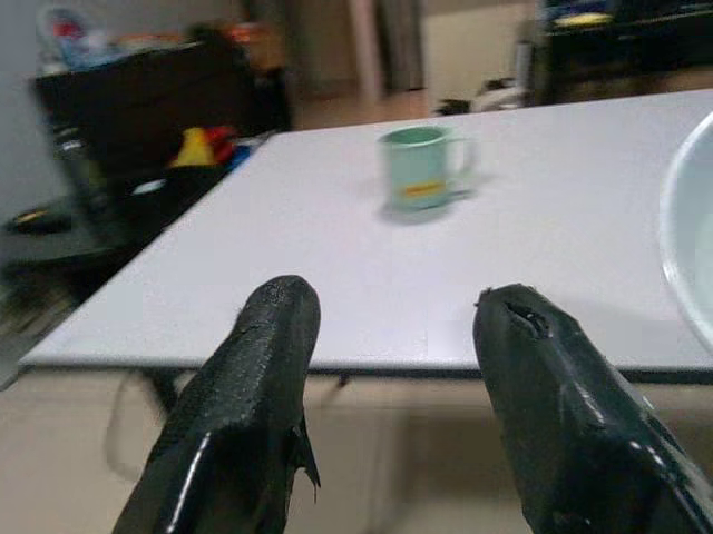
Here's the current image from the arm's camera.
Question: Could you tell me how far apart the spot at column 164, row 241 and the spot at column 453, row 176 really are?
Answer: Looks like 36.0 cm.

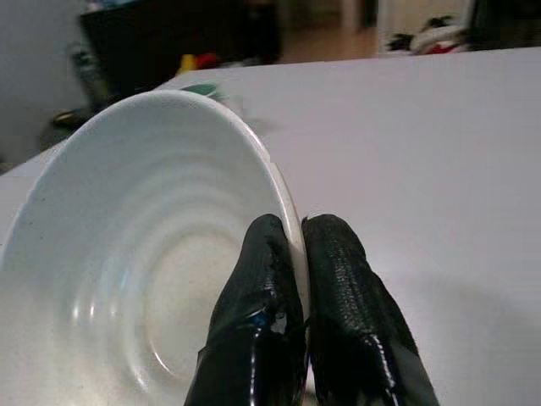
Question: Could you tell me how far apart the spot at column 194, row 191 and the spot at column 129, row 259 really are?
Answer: Looks like 5.0 cm.

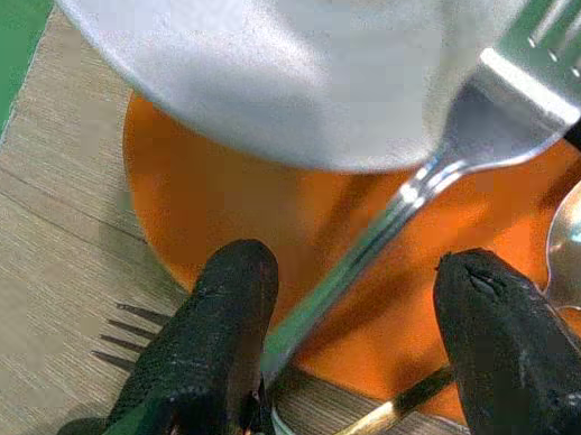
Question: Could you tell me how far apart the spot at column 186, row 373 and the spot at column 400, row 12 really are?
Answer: Looks like 11.9 cm.

